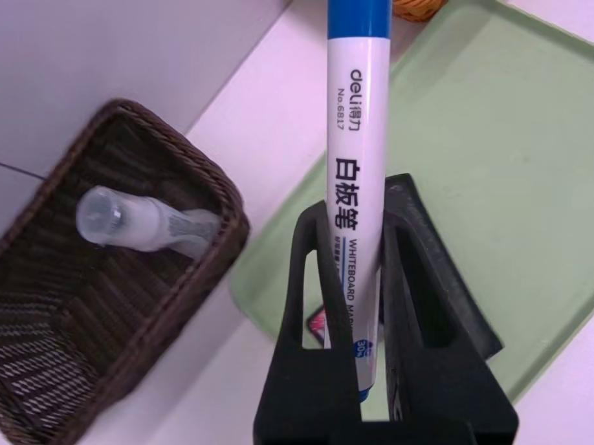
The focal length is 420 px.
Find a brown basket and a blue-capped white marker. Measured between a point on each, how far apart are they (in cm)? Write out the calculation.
Brown basket: at (75, 309), depth: about 47.6 cm
Blue-capped white marker: at (354, 186), depth: about 11.9 cm
Offset across the image: about 31.1 cm
Depth offset = 47.6 - 11.9 = 35.7 cm
Total distance = sqrt(offset across the image^2 + depth offset^2) = sqrt(31.1^2 + 35.7^2) = 47.3 cm
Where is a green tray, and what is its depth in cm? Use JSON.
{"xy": [561, 149], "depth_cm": 35.4}
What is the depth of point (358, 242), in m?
0.125
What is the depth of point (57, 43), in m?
0.333
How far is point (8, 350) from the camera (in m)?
0.418
